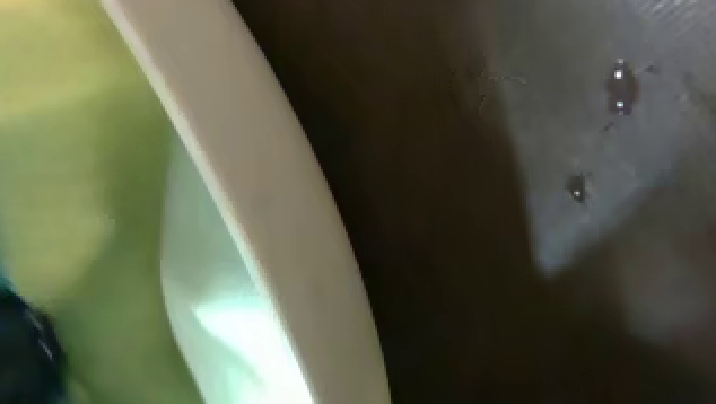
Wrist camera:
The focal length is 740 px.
Find the depth of point <418, 271>. [cm] Reply in plain English. 8.2 cm, roughly.
whats closer to the camera the tray floor at <608, 165> or the sponge at <21, 165>
Reply in plain English. The tray floor sits closer.
What's the z-distance of point <610, 267> from the camera (cm)? Reply in plain English. Somewhere near 6.6 cm.
Which object lies further away from the lens, point <32, 339> or point <441, 296>? Reply in plain English. Point <32, 339> is deeper.
what depth is point <181, 359> at
[cm] Reply in plain English. I'd say 11.4 cm.
If I'm looking through this camera, how far away is point <25, 213> (cm)? Reply in plain English. It's about 10.4 cm away.
distance from camera to point <150, 310> (cm)? Reply in plain English. I'd say 11.1 cm.
